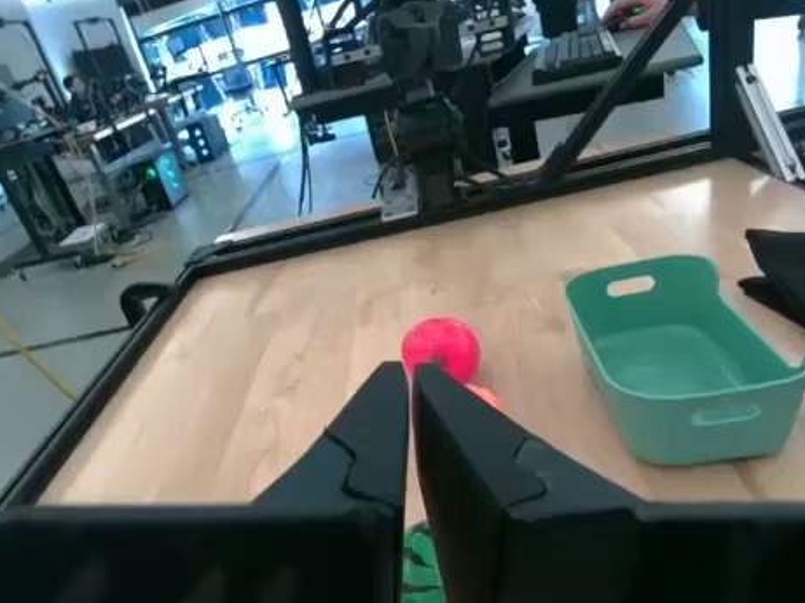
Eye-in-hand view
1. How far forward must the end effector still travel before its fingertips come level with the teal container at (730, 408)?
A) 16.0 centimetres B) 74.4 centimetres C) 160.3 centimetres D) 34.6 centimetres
A
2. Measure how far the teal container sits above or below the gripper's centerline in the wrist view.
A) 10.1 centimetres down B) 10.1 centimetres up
A
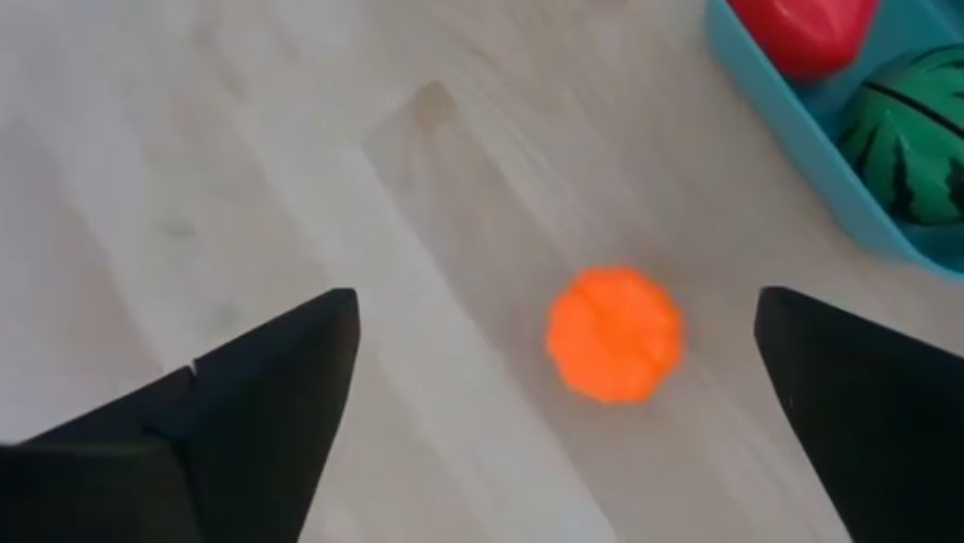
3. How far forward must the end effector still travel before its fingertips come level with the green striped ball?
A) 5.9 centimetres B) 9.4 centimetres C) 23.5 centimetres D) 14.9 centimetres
B
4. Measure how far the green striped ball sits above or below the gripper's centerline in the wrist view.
1.4 centimetres up
